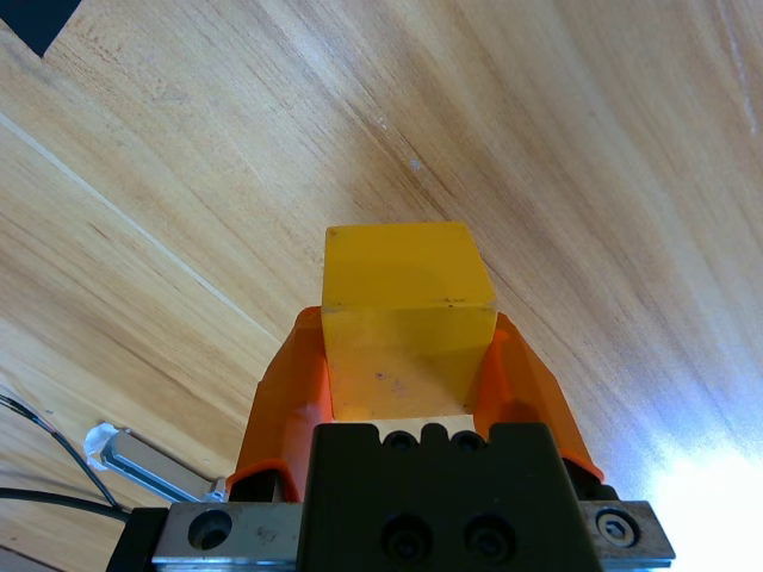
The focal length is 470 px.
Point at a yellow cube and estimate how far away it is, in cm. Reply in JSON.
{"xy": [409, 297], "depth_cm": 11.2}
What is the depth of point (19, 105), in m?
0.159
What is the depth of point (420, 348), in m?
0.119
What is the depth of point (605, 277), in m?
0.190
